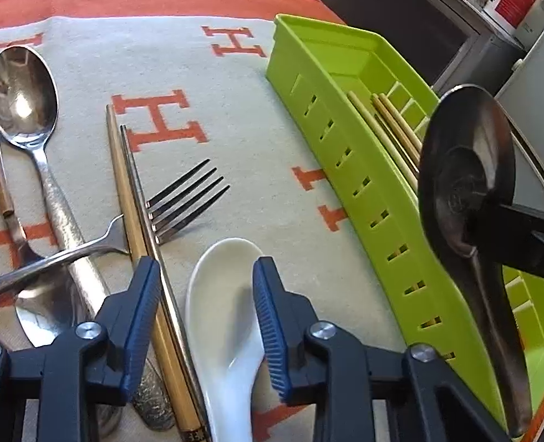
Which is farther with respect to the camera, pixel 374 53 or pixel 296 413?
pixel 374 53

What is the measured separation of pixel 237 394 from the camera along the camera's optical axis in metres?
0.117

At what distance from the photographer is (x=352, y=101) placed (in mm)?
252

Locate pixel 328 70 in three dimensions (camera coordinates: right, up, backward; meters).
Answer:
(0.051, 0.124, -0.265)

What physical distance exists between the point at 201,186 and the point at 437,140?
4.56 inches

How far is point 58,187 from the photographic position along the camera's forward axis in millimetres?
132

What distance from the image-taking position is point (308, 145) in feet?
0.702

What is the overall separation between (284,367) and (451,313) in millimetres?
102

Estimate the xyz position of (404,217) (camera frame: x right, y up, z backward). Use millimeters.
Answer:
(64, 0, -157)

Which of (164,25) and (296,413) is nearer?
(296,413)

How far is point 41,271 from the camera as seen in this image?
0.360 ft

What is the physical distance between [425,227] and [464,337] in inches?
2.91

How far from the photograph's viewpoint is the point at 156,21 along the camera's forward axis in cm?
22.4

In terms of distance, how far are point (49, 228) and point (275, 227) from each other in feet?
0.353

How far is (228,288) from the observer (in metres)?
0.140

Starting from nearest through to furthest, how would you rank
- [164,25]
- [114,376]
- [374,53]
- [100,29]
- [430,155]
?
[114,376] < [430,155] < [100,29] < [164,25] < [374,53]

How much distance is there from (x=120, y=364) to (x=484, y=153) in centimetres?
11.3

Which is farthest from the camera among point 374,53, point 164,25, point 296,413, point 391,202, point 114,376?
point 374,53

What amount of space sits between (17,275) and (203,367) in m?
0.080

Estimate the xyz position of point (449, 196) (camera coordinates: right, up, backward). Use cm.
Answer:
(5.6, 0.6, -9.6)

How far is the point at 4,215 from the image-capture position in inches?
4.22

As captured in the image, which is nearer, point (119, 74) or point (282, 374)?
point (282, 374)

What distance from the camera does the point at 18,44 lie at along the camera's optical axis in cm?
16.0
